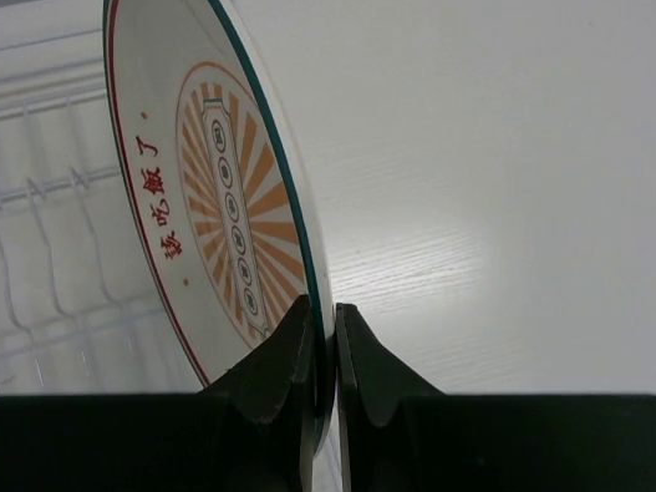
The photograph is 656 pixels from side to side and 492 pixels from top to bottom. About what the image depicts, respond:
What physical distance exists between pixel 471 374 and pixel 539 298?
88mm

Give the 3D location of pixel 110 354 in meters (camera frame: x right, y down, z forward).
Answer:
(-0.161, 0.080, 0.361)

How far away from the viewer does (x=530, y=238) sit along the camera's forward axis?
416 millimetres

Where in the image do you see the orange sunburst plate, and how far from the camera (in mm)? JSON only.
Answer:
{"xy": [235, 212], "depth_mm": 194}

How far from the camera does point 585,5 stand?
1.486ft

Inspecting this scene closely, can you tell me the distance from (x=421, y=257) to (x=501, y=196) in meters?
0.091

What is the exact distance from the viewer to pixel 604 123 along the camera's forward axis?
1.442ft

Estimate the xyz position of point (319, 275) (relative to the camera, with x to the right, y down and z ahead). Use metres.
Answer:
(-0.002, 0.007, 0.117)

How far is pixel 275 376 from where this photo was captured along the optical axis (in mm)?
88

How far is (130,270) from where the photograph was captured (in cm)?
37.0

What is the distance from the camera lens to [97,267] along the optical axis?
0.367 meters

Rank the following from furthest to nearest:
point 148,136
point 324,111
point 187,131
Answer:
point 324,111 > point 148,136 > point 187,131

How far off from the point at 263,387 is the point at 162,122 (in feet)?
0.561

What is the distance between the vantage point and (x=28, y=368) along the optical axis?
0.353 meters

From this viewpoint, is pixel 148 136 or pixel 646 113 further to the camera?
pixel 646 113

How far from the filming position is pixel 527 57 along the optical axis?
1.436 feet

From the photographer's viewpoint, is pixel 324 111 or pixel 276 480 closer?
pixel 276 480

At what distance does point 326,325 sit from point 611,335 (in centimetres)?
38.8
